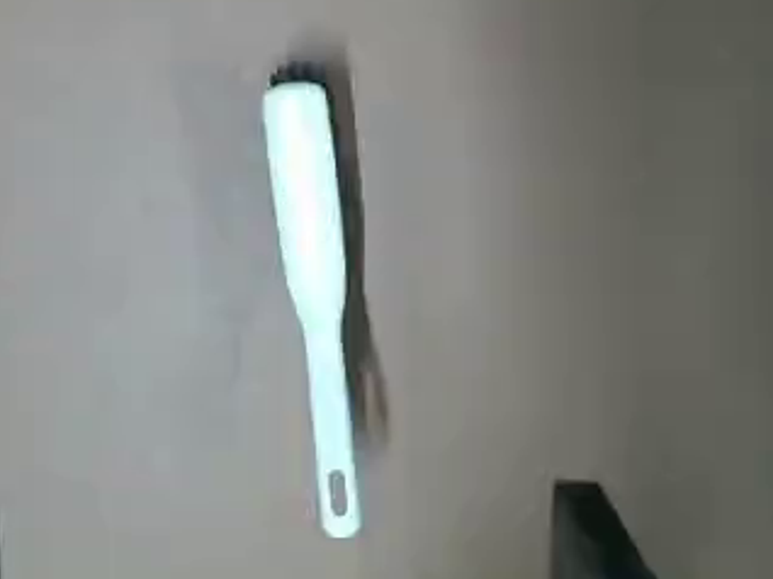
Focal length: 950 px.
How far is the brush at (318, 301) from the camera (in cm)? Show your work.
Real span ≈ 29.3 cm
Opposite edges: (290, 66), (347, 537)
Apparent span = √((347 - 290)² + (537 - 66)²) = 474 px
Depth = focal length · real span / apparent span = 950 · 29.3 / 474 = 58.7 cm
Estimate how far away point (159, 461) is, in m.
0.660
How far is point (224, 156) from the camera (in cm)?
61.7
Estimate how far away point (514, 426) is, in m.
0.646
